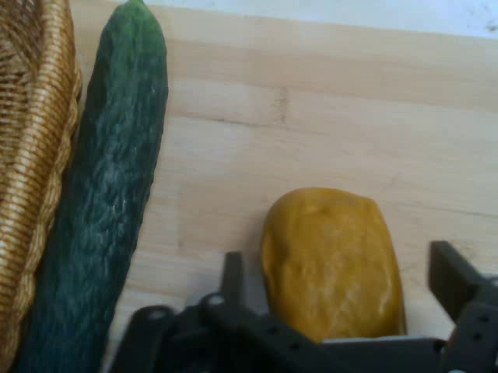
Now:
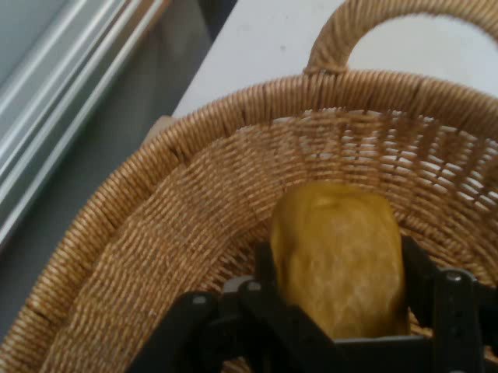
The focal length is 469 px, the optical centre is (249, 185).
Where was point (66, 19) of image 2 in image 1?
out of view
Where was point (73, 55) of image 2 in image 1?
out of view
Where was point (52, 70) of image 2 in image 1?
out of view
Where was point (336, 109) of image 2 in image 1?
out of view
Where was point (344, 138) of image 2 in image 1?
out of view
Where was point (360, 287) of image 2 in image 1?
moved
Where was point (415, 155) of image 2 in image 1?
out of view
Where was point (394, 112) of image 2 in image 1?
out of view
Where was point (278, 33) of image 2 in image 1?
out of view
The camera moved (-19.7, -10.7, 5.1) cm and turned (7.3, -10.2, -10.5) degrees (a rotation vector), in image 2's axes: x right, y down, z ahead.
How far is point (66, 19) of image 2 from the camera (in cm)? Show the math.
Match in image 1: out of view, so can't triangulate
Depth by eye ≈ 37.1 cm
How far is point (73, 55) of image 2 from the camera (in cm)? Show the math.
Match in image 1: out of view, so can't triangulate
Depth by eye ≈ 35.3 cm
